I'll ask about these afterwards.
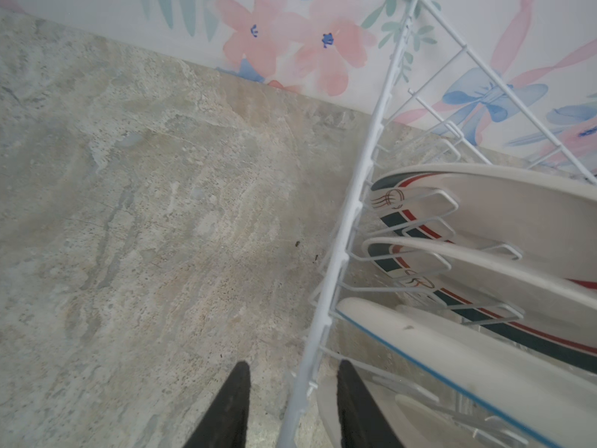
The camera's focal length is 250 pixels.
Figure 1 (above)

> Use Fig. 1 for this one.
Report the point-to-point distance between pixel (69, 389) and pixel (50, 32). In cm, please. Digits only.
23.7
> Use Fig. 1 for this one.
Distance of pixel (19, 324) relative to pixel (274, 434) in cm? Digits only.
17.0
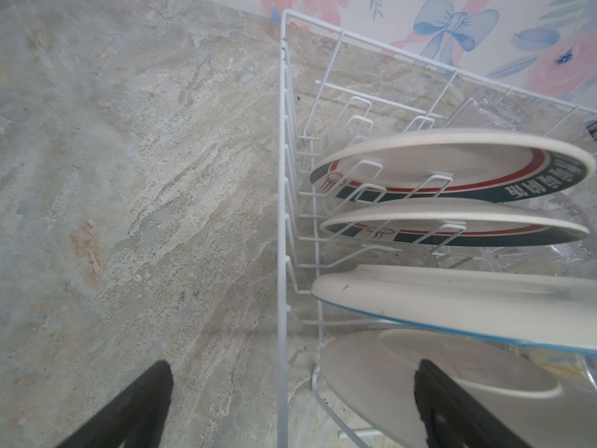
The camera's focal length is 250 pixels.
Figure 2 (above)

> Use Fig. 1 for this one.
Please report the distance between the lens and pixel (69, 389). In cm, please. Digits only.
13.8
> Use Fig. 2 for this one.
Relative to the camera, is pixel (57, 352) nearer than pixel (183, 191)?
Yes
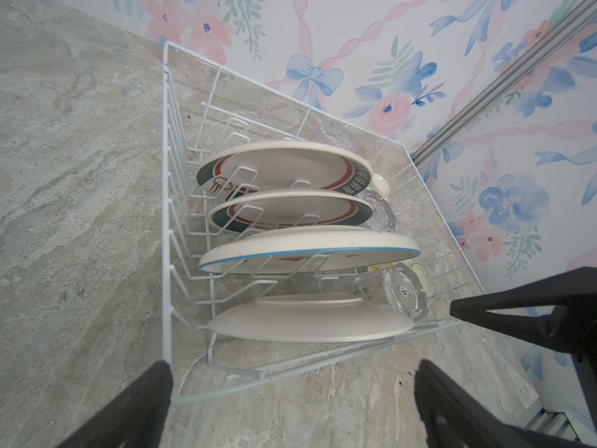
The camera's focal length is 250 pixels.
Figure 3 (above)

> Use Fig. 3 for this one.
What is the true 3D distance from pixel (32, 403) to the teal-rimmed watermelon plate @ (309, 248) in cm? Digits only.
23.1
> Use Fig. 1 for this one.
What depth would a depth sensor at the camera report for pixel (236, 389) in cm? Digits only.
7.5
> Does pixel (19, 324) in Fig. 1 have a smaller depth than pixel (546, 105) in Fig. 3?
Yes
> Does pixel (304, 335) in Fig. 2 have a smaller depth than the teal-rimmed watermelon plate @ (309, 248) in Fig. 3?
No
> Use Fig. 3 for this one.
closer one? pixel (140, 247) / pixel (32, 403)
pixel (32, 403)
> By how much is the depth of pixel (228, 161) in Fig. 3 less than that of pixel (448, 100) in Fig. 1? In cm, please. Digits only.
9.7
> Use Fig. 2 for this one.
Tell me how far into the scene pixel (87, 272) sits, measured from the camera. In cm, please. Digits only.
20.6
